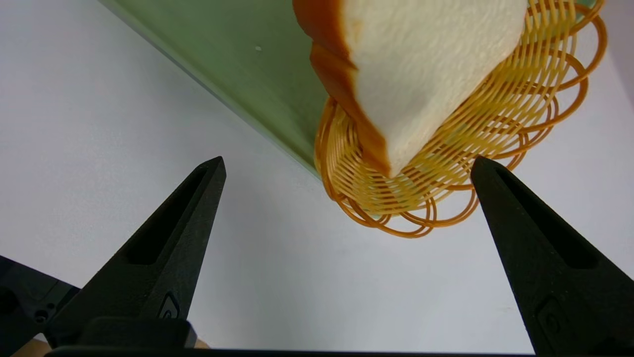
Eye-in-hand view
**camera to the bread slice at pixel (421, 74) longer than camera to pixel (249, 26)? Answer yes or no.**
No

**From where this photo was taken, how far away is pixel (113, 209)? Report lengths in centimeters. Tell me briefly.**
18.1 centimetres, roughly.

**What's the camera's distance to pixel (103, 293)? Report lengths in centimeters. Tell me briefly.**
Maybe 6.5 centimetres.

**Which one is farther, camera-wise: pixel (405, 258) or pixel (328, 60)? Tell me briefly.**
I'd go with pixel (405, 258).

